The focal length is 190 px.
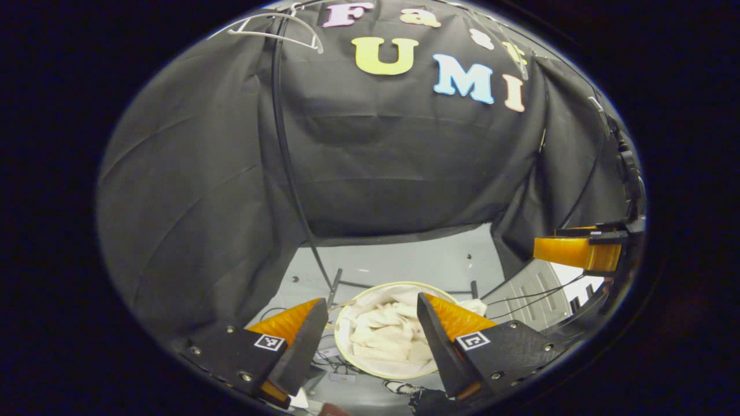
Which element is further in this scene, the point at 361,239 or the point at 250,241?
the point at 361,239

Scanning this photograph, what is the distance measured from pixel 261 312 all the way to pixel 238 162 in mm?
969

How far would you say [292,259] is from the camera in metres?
1.133

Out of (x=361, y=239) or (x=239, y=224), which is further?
(x=361, y=239)

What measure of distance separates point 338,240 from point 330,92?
0.979 meters

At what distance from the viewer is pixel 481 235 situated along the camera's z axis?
1243mm

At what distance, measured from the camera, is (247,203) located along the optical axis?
0.750m

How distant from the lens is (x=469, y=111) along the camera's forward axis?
0.732m

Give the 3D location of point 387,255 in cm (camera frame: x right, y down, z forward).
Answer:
(11.2, 32.4, 115.2)

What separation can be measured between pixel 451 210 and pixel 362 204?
1.920ft

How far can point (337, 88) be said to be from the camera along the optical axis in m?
0.652

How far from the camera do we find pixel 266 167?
0.857m

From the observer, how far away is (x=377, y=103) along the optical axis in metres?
0.701

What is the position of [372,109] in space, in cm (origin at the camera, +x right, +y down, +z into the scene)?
(0.8, -51.5, 71.6)

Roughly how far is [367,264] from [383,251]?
0.150 metres

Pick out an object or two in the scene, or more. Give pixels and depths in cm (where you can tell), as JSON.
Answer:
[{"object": "grey floor", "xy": [404, 263], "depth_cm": 110.6}, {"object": "cream clothes", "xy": [385, 335]}, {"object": "round laundry hamper", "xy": [347, 315]}, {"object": "black cloth wall", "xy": [376, 167], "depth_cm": 88.5}]

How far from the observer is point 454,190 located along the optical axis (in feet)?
3.343

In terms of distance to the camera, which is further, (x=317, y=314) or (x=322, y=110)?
(x=322, y=110)
